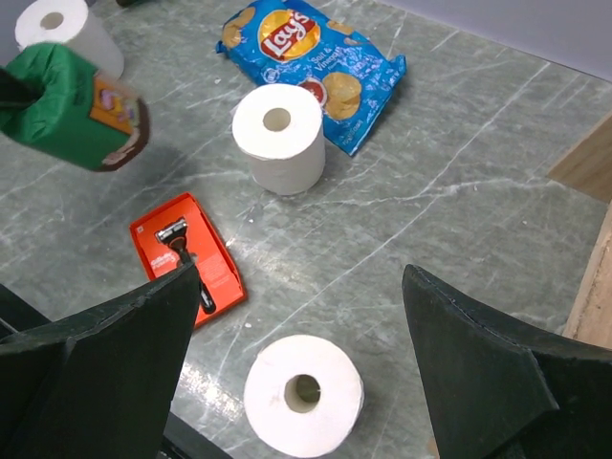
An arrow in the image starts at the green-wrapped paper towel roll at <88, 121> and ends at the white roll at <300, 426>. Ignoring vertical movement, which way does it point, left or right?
right
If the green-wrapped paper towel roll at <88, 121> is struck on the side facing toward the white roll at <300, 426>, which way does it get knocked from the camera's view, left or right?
left
